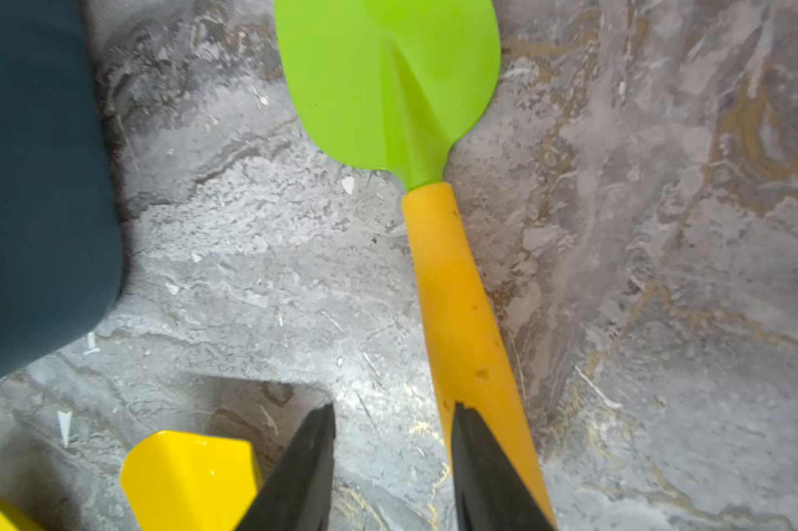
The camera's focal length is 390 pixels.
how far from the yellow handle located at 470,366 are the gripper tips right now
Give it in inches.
Roughly 1.0 inches.
